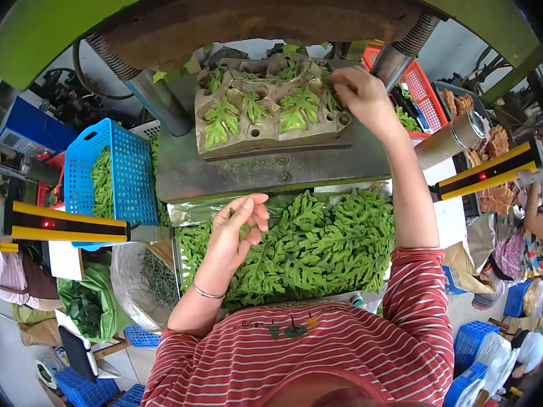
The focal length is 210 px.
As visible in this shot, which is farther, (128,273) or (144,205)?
(128,273)

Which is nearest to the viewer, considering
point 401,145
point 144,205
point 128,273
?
point 401,145

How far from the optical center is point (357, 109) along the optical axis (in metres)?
0.254

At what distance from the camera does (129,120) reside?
46.40 inches

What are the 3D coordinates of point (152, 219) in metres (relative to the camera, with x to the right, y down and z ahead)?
(-0.361, 0.049, 0.566)

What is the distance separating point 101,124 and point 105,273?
605mm

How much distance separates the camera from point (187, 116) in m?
0.349

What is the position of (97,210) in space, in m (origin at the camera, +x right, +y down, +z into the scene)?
(-0.594, 0.023, 0.534)

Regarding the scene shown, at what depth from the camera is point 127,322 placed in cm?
71.5

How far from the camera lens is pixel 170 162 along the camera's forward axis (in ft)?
1.161

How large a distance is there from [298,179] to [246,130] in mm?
122

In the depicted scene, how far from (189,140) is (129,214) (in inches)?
10.84

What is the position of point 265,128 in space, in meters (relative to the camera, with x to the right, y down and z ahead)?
(-0.008, -0.110, 0.295)

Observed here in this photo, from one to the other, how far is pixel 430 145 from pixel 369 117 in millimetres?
265

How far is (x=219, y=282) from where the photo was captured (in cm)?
30.6

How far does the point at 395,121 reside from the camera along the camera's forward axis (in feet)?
0.745

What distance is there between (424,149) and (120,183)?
75.1 cm

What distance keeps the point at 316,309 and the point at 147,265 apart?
744mm

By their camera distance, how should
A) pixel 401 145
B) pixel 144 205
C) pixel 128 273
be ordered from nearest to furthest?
pixel 401 145 < pixel 144 205 < pixel 128 273

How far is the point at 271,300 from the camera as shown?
1.253ft

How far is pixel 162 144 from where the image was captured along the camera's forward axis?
14.15 inches

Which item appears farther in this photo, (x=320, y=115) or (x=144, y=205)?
(x=144, y=205)

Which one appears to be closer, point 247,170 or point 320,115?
point 320,115
